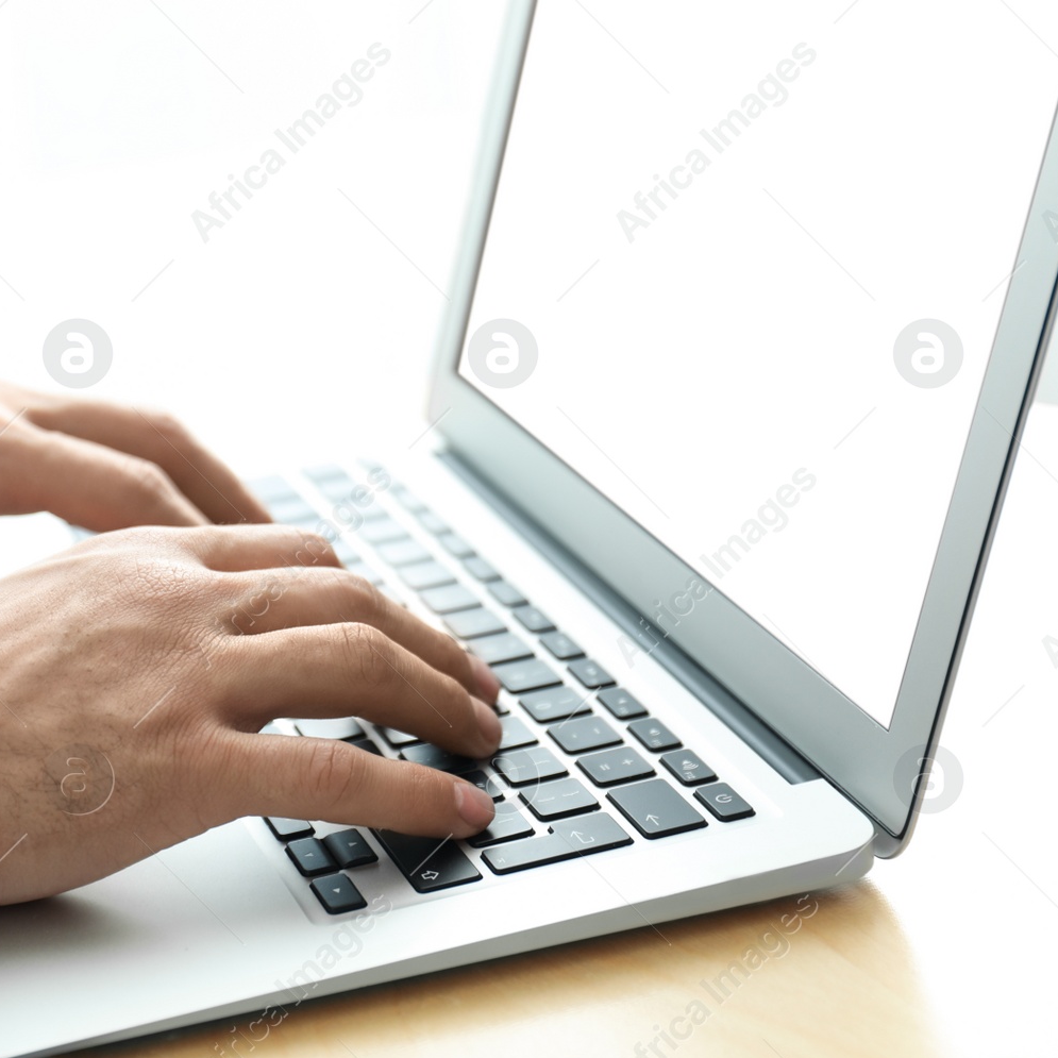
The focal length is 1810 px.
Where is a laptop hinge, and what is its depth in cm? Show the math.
Location: (642, 632)
Opposite edges: (441, 451), (819, 777)
Apparent size = sqrt((819 - 441)**2 + (777 - 451)**2) = 499 px
True size ~ 14.2 cm
Distance from the camera = focal length * true size / apparent size = 1810 * 14.2 / 499 = 51.5 cm
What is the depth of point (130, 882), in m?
0.428
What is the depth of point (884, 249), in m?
0.443
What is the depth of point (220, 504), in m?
0.566
